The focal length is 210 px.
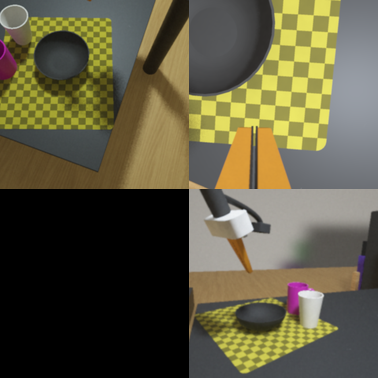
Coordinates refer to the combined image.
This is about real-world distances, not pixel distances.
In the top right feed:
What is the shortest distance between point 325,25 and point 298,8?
0.045 m

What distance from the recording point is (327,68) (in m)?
0.309

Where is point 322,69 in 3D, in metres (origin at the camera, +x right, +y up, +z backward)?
(0.055, 0.036, -0.309)

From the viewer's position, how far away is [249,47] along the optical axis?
0.936 ft

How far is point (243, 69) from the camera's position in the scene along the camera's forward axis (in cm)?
27.6

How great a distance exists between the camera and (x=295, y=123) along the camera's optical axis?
0.313 meters

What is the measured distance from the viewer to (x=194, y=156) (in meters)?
0.306

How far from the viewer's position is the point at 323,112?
0.315 meters

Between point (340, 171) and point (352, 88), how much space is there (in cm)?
12.6

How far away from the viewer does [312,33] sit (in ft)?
0.994

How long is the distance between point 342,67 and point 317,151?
12.8 cm

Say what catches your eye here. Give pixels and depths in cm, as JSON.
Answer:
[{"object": "bowl", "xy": [203, 41], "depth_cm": 28.7}]

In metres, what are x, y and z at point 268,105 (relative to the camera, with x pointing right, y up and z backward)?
(-0.021, -0.016, -0.307)

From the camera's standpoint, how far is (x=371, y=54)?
12.34 inches

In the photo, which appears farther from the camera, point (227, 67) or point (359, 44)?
point (359, 44)

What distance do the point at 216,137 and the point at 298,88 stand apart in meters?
0.143
